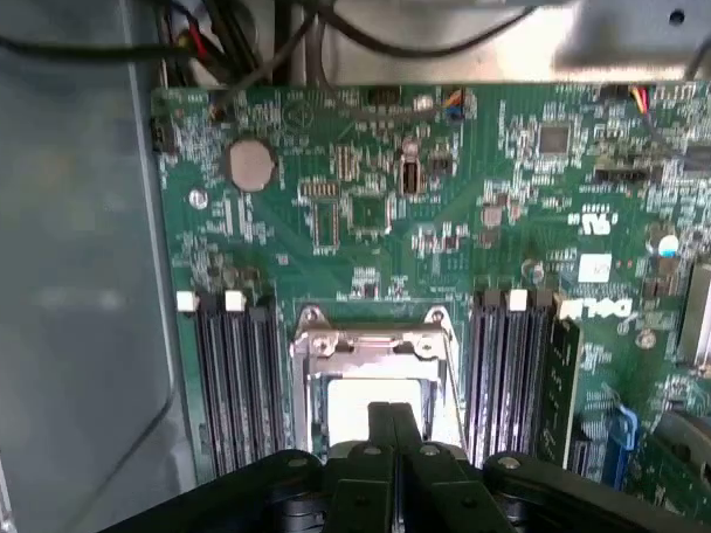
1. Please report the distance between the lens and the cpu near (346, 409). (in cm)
21.0 cm.
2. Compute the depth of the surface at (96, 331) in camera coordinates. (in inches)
Approximately 6.1 in.
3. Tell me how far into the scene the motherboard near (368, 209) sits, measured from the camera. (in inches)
Around 7.6 in.
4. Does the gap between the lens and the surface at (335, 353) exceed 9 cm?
Yes.
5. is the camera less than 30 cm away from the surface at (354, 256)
Yes.
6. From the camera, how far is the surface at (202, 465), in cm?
Close to 23.0 cm.
